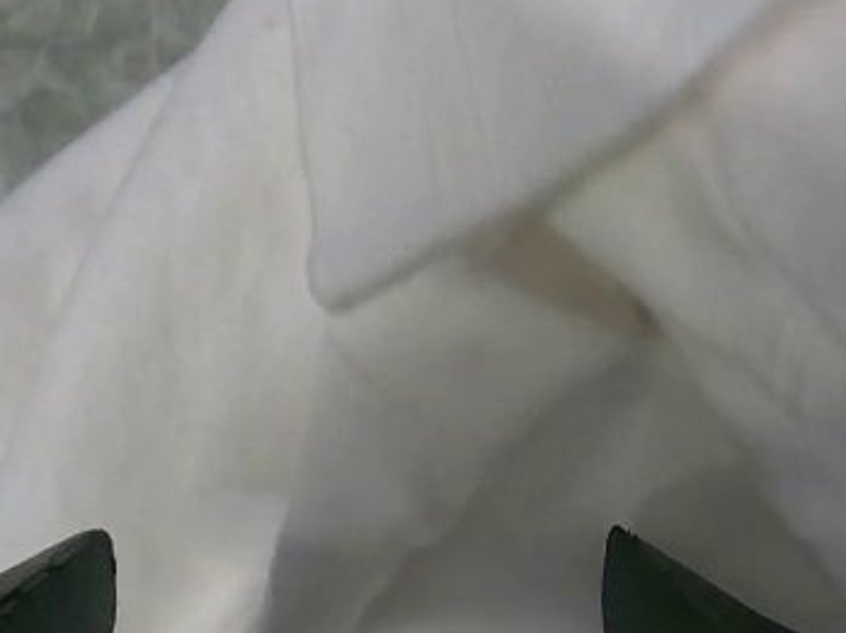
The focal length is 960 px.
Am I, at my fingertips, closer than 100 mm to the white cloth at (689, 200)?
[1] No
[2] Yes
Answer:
[2] Yes
